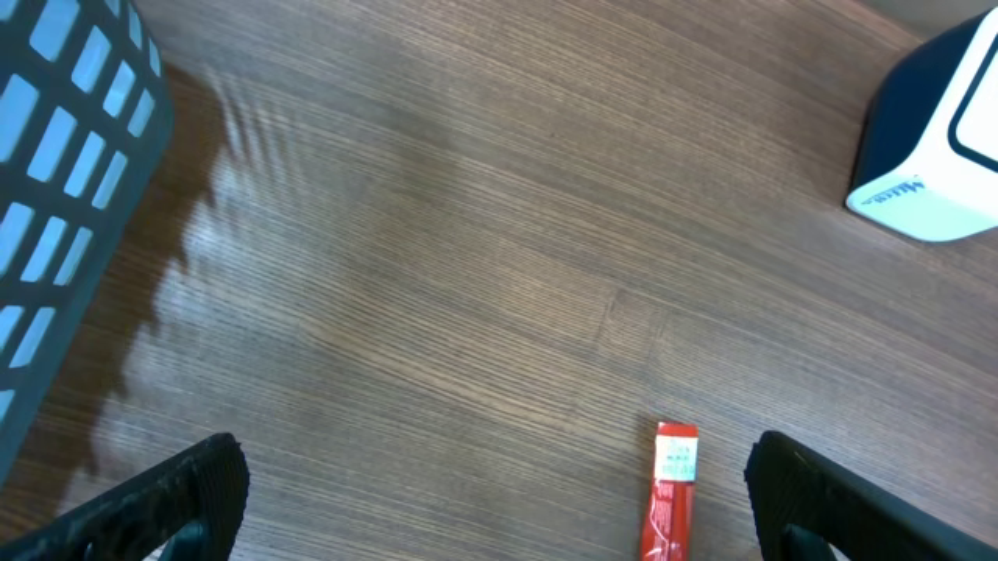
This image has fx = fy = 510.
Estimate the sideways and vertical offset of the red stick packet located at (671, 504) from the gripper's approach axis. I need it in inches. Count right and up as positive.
(4.1, -7.2)
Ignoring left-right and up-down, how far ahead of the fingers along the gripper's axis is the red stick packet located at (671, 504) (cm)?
14.3
